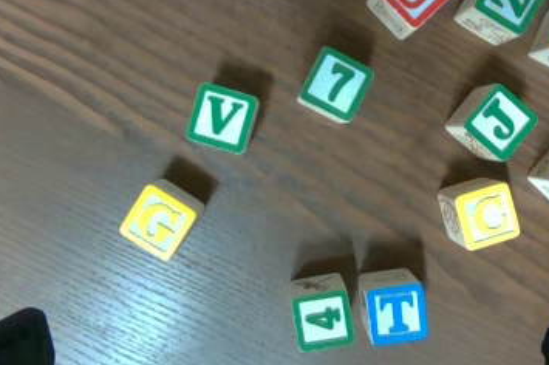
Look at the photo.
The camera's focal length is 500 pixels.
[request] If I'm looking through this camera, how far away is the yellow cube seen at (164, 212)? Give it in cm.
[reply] about 25.6 centimetres
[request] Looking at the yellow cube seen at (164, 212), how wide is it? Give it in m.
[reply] about 0.030 metres
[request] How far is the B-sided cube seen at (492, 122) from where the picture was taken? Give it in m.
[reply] about 0.259 metres
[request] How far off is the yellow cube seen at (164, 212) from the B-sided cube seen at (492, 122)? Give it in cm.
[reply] about 17.5 centimetres
